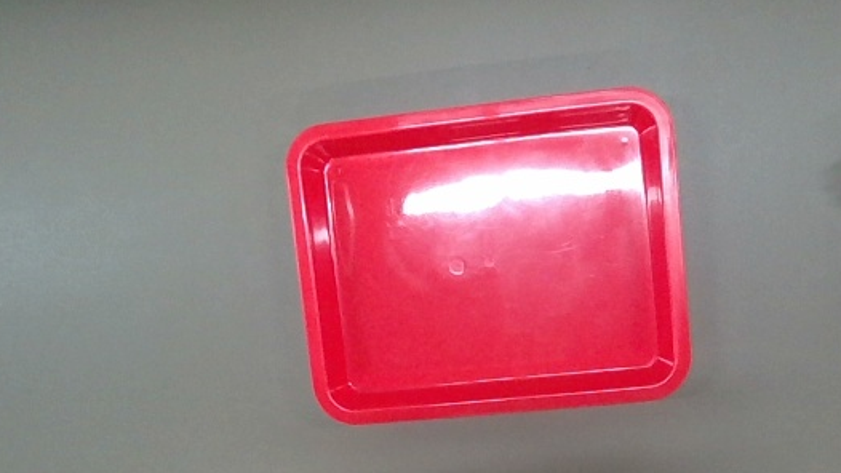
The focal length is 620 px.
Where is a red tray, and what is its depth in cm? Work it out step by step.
Pixel: (485, 112)
Edges: (299, 278), (683, 239)
Size in pixels = √((683 - 299)² + (278 - 239)²) = 386 px
Physical size ≈ 33.2 cm
Depth = focal length × physical size / size in pixels = 620 × 33.2 / 386 = 53.3 cm
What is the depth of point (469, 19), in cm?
54.0
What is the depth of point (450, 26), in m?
0.541
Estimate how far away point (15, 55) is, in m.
0.571
